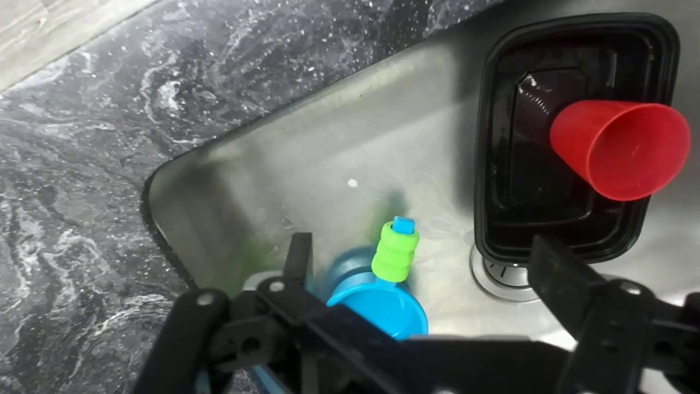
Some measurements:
Can you tell how far the red cup at [618, 148] is from the camera? Roughly is fine.

The camera is 35 centimeters from the red cup at [618, 148].

Which one is deeper in the image, point [163, 305] or point [159, 106]?

The more distant is point [163, 305].

Estimate how far from the lens point [534, 348] is. Roughly is fine.

Approximately 9 centimeters.

Looking at this photo, what's the depth of the black tub at [541, 183]? Roughly is fine.

About 41 centimeters.

